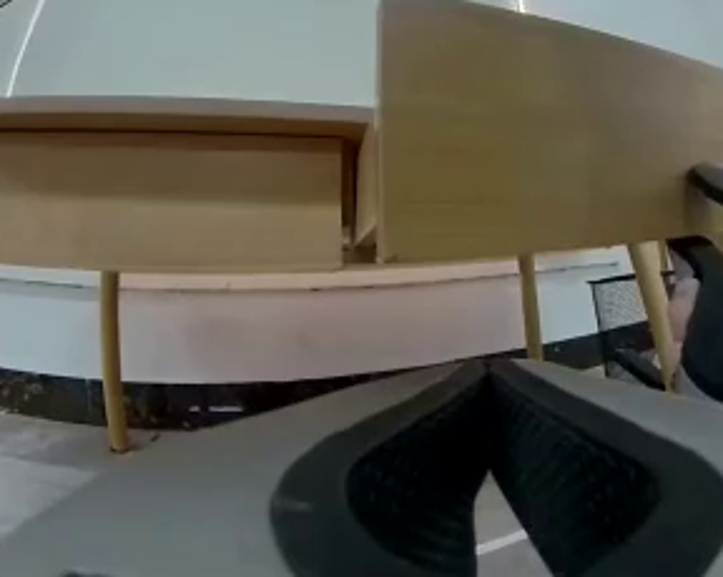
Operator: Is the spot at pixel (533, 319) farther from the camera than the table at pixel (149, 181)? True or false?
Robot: True
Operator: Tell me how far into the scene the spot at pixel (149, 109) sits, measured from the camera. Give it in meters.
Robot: 0.281 metres
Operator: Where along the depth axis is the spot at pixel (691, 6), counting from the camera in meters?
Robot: 1.050 metres
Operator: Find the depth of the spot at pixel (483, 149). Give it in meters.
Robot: 0.127 metres
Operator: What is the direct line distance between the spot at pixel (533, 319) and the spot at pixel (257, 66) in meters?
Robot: 1.026 metres
